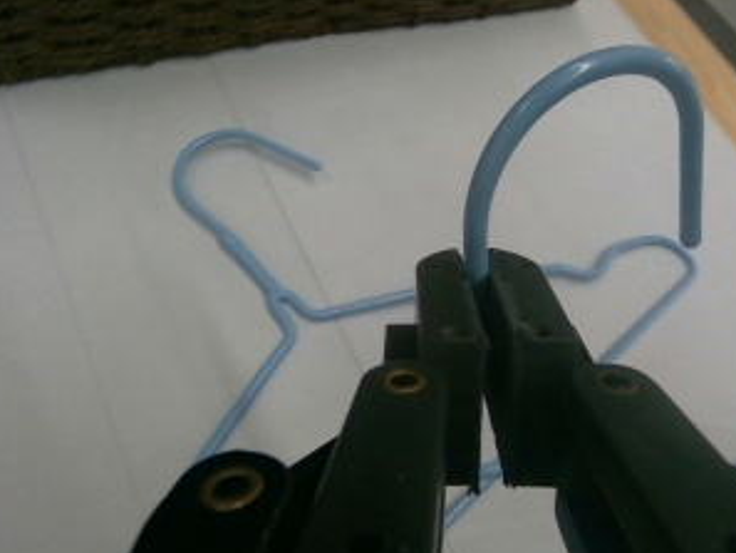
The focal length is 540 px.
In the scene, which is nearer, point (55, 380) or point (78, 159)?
point (55, 380)

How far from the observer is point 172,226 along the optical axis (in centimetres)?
24.1

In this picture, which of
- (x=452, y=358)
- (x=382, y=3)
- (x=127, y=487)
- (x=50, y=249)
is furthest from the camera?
(x=382, y=3)

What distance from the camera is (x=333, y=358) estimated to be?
0.229 m

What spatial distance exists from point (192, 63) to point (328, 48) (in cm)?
7.3

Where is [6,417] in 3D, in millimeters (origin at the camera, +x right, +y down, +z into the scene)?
(-125, 49, 200)

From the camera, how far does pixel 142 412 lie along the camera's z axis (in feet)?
0.682

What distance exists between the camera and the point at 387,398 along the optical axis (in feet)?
0.222

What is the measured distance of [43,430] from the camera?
200mm

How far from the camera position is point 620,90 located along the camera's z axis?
0.337m

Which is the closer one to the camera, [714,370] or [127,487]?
[127,487]

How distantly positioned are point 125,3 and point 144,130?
5.3 cm

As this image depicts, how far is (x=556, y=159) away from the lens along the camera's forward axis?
300 millimetres

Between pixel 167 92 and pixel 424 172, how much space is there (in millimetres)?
131

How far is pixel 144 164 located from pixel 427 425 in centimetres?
22.6

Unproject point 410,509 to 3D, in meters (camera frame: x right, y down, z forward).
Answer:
(0.004, 0.022, 0.051)

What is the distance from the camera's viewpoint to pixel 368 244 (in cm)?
25.5

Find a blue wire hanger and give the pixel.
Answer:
(576,75)
